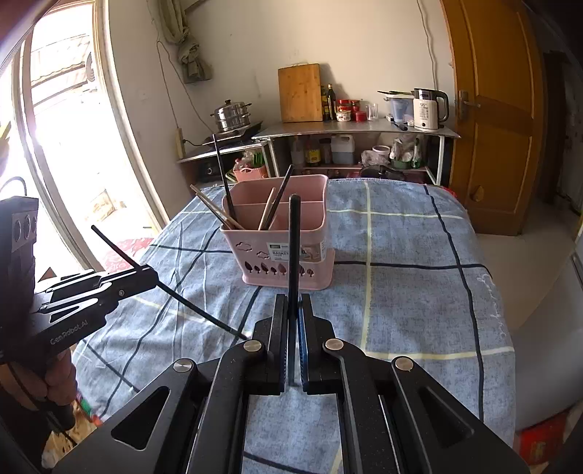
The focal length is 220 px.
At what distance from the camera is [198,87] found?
1.45m

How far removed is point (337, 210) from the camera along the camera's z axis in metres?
0.49

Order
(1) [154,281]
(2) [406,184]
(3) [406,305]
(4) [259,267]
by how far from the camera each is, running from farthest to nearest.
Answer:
(2) [406,184], (4) [259,267], (3) [406,305], (1) [154,281]

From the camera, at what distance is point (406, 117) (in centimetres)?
108.6

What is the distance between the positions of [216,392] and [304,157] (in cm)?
166.7

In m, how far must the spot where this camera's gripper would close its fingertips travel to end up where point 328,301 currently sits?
0.20

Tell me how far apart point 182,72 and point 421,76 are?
1792 mm

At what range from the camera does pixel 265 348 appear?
7.9cm

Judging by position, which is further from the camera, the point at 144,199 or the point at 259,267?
the point at 144,199

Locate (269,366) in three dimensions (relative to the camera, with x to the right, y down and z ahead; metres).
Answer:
(-0.007, 0.043, 0.071)

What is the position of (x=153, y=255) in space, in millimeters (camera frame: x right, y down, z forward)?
(-341, 27, 487)

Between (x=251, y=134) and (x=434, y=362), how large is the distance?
1550mm

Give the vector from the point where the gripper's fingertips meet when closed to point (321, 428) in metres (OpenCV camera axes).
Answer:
(0.033, 0.160, 0.049)

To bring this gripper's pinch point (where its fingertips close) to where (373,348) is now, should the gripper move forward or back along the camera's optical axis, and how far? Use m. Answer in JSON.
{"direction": "forward", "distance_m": 0.113}

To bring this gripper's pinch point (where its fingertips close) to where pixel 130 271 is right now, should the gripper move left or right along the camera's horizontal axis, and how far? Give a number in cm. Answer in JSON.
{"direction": "left", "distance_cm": 13.8}

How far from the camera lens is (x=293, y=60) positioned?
3.995ft

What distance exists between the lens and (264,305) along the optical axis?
32.7 cm

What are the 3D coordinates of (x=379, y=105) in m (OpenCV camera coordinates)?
(0.628, -0.980, 1.263)

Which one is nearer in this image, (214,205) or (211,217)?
(214,205)

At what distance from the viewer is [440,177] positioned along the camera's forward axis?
1.05m

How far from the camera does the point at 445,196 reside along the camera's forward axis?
45.6 centimetres

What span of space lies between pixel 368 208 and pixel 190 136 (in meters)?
1.61

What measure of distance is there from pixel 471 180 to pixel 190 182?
2.05 meters

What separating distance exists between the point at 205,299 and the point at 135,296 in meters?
0.19

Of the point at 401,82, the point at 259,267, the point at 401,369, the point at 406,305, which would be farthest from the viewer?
the point at 401,82

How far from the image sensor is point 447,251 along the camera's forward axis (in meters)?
0.33

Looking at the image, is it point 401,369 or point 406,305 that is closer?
point 401,369
